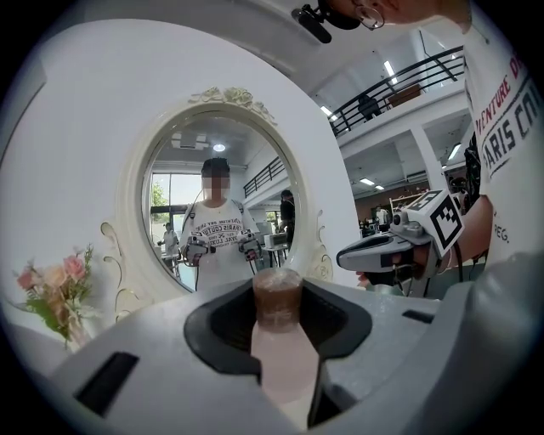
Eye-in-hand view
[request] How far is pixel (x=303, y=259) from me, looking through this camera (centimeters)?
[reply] 39.5 cm
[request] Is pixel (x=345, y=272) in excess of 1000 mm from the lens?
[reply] no
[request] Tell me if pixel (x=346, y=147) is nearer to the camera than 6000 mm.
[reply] yes
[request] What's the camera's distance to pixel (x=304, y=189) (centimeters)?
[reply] 45.3 cm
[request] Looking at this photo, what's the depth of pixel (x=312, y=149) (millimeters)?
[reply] 568 mm
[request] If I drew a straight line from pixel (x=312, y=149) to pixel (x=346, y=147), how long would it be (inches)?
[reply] 103.7 in
